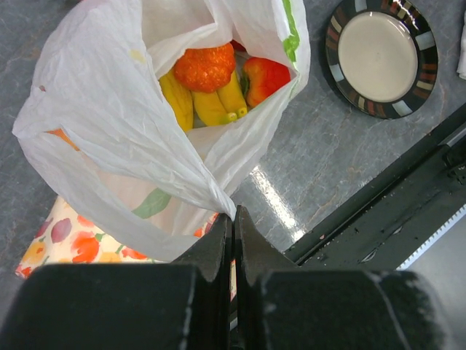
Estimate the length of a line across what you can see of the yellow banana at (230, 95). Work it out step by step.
True size ~ 3.2 cm
Edge pixels: (220, 99), (242, 92)
Size in the image = sqrt((242 - 220)**2 + (99 - 92)**2) = 23 px
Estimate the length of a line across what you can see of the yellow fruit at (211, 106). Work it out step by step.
True size ~ 3.6 cm
Edge pixels: (199, 118), (219, 100)
Size in the image = sqrt((219 - 199)**2 + (118 - 100)**2) = 27 px
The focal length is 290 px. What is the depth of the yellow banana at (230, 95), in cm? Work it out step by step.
Distance = focal length * true size / size in the image = 290 * 3.2 / 23 = 40.3 cm
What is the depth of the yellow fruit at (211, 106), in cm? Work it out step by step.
Distance = focal length * true size / size in the image = 290 * 3.6 / 27 = 38.7 cm
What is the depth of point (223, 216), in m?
0.125
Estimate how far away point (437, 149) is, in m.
0.526
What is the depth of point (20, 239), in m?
0.369
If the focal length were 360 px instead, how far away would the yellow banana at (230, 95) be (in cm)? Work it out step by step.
Distance = focal length * true size / size in the image = 360 * 3.2 / 23 = 50.1 cm
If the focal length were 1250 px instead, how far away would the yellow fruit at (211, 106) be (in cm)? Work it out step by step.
Distance = focal length * true size / size in the image = 1250 * 3.6 / 27 = 166.7 cm
